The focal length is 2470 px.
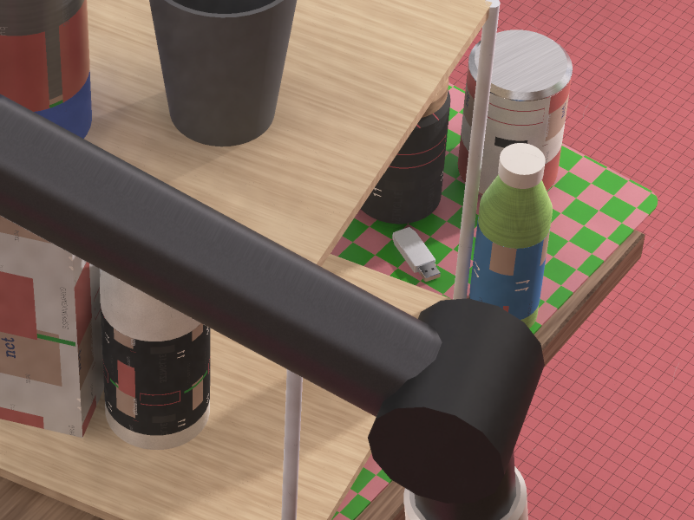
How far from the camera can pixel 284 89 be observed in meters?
1.466

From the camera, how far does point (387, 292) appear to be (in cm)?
173.1

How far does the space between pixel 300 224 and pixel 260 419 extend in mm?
288

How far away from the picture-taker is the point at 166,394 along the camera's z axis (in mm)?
1586

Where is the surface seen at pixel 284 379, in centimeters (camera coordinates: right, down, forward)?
(-4.3, 8.1, 167.2)

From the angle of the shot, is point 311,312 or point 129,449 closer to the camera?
point 311,312

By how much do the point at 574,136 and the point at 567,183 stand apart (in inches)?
39.52

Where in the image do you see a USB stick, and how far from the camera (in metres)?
[415,253], 1.760 metres

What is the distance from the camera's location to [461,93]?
1888 mm

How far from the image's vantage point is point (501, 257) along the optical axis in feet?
5.458

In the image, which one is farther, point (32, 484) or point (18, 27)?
point (32, 484)

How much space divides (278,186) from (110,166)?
0.255 meters

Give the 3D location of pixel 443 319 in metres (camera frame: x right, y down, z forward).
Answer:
(0.046, 0.029, 1.188)

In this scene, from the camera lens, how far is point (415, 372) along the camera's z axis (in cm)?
116.5

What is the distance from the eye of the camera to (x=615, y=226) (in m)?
1.797

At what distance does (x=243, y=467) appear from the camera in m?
1.619

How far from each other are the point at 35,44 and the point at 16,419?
1.193 feet

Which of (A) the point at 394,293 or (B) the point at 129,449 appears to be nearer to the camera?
(B) the point at 129,449
